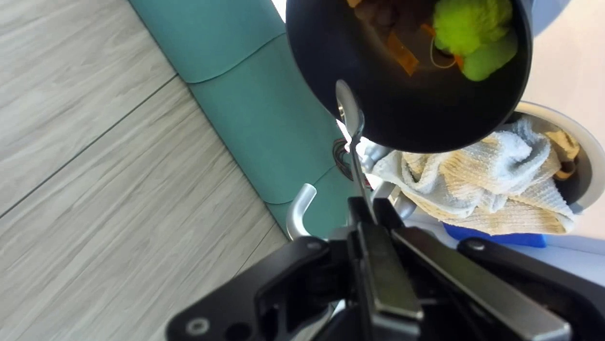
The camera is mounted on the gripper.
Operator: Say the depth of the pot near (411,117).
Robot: 293 mm.
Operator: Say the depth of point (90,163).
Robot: 1314 mm.
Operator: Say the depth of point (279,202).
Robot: 1913 mm.
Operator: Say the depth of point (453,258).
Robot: 105 mm.
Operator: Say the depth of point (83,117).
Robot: 1271 mm.
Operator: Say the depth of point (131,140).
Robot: 1409 mm.
